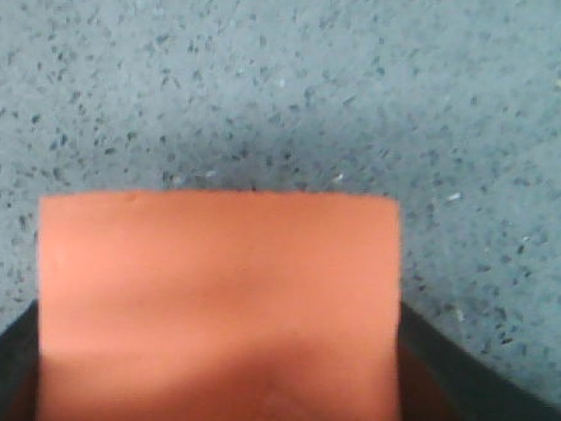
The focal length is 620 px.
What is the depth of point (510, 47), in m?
0.19
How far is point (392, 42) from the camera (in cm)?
18.9
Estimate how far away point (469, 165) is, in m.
0.18
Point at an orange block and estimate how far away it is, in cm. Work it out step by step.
Position in the image: (219, 324)
Endpoints: (41, 358), (395, 358)
Span in pixels = 395 - 41 = 354 px
True span ≈ 5.5 cm
Depth = focal length * true span / span in pixels = 620 * 5.5 / 354 = 9.6 cm
